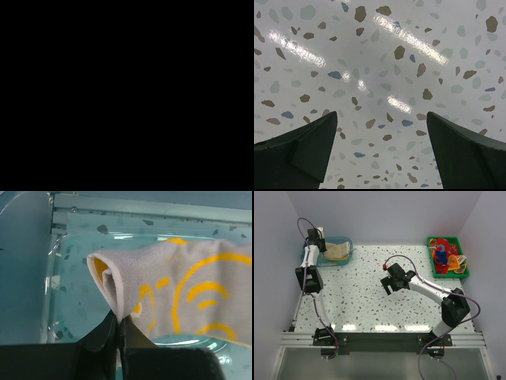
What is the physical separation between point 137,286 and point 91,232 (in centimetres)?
15.8

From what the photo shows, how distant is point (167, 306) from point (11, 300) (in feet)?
0.69

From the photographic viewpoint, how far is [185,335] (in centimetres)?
23.7

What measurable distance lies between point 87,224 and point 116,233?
0.05m

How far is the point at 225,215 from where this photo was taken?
23.8 cm

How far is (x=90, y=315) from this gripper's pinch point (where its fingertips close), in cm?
11.5

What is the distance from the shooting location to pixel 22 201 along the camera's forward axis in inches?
7.24

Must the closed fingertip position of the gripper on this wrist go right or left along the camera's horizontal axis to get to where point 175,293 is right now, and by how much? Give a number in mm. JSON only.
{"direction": "right", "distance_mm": 73}

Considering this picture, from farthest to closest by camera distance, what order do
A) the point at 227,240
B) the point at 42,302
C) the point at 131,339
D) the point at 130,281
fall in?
the point at 42,302 → the point at 227,240 → the point at 130,281 → the point at 131,339

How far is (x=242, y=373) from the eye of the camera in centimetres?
23.5

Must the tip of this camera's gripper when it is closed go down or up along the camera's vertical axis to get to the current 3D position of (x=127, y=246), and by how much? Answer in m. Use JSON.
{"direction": "up", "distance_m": 0.088}

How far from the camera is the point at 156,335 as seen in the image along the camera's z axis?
20.6 centimetres

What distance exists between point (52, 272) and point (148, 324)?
176 millimetres

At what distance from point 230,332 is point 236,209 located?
7.37 inches

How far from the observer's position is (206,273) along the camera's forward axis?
215 mm

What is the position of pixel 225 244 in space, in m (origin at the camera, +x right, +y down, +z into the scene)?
(0.134, -0.058, 0.211)

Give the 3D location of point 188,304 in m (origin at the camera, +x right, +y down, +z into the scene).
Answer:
(0.085, 0.026, 0.218)

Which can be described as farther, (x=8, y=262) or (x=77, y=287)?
(x=77, y=287)

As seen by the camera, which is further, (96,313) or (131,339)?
(96,313)

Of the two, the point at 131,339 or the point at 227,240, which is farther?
the point at 227,240

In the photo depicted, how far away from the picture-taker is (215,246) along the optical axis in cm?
21.2

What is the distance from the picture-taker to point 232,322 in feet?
0.67

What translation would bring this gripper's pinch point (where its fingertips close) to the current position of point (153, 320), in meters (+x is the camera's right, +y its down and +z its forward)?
(0.041, 0.019, 0.049)

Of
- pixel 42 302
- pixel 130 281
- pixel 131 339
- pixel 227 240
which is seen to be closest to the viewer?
pixel 131 339

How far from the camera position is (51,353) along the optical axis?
0.106ft

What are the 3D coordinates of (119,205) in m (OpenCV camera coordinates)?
(-0.014, -0.128, 0.240)

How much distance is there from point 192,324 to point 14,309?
24.8cm
